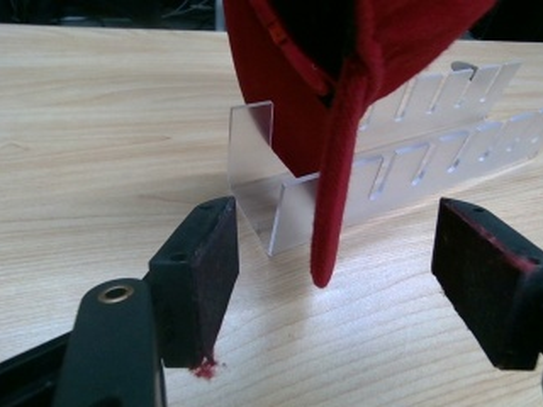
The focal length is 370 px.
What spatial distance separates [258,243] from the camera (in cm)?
26.3

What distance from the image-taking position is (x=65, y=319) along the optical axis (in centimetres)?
21.4

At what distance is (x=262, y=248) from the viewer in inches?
10.28

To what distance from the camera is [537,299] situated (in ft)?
0.222

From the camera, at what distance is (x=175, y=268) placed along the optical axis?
73 millimetres
